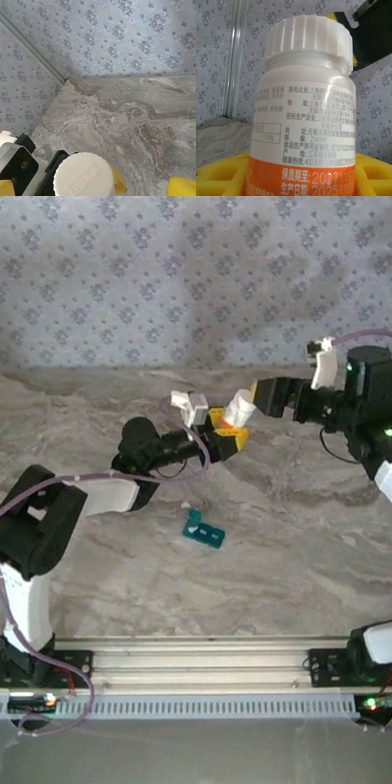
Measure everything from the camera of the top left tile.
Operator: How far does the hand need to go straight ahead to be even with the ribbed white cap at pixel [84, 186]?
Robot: 1.0 inches.
